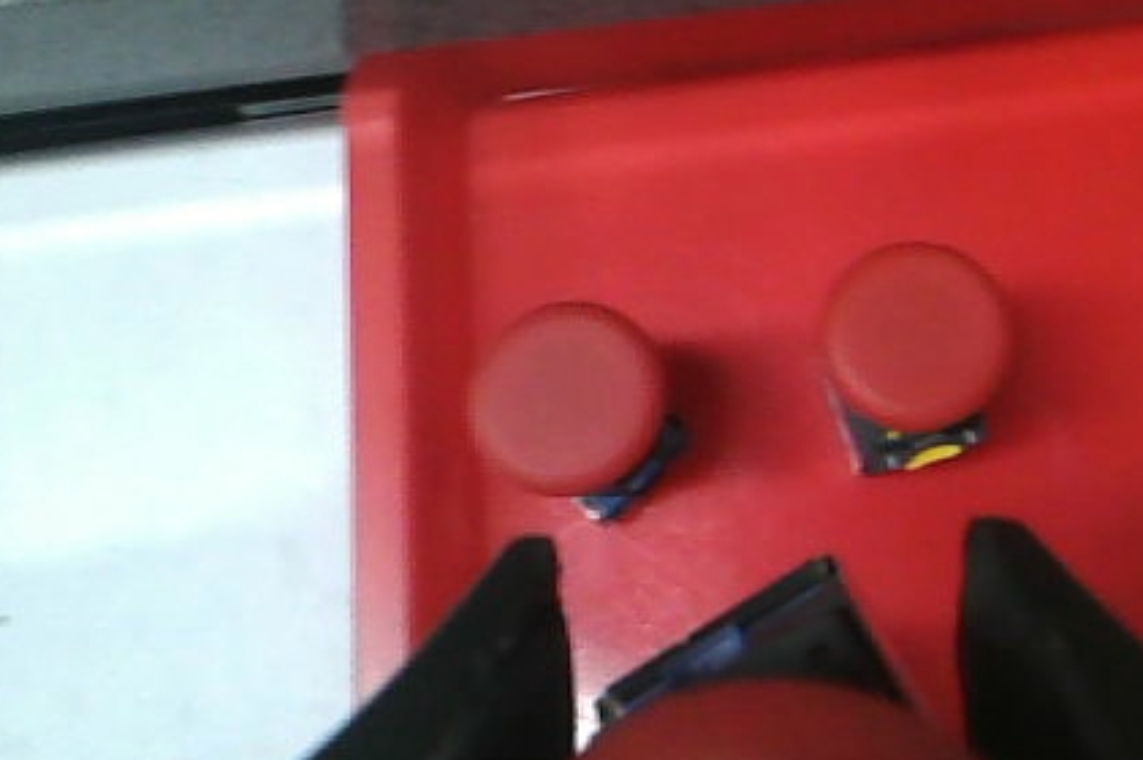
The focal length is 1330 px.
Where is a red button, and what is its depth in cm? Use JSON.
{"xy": [574, 384], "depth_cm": 25.9}
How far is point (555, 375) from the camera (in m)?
0.259
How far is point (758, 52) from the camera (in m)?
0.348
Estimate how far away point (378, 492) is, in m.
0.300
